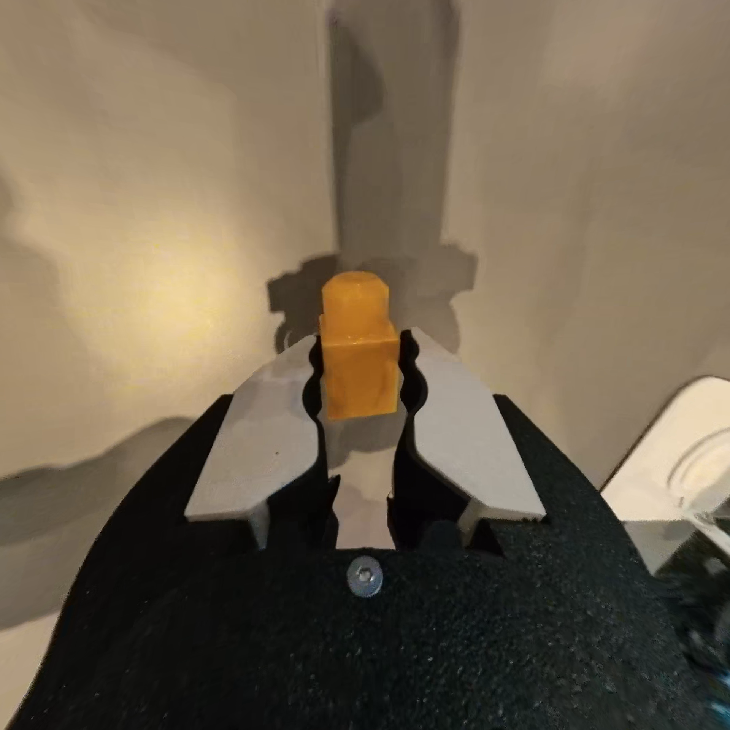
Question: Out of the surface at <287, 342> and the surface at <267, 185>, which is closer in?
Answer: The surface at <267, 185>

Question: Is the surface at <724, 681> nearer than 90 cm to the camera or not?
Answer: Nope

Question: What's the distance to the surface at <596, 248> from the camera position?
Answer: Approx. 17.6 cm

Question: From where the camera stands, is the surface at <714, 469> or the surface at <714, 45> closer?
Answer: The surface at <714, 45>

